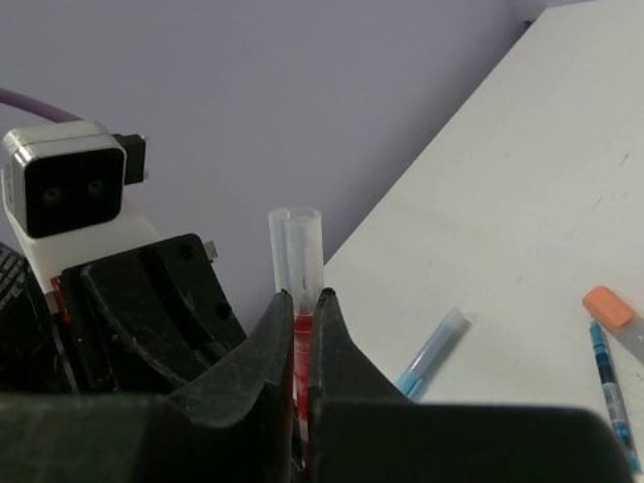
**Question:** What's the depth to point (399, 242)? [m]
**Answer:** 0.650 metres

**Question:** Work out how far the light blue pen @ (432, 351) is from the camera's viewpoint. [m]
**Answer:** 0.485 metres

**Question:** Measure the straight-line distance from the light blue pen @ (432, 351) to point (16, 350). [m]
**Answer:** 0.346 metres

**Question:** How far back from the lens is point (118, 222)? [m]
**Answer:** 0.234 metres

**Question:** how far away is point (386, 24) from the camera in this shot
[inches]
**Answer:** 29.0 inches

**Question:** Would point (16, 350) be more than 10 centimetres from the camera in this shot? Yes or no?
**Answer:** yes

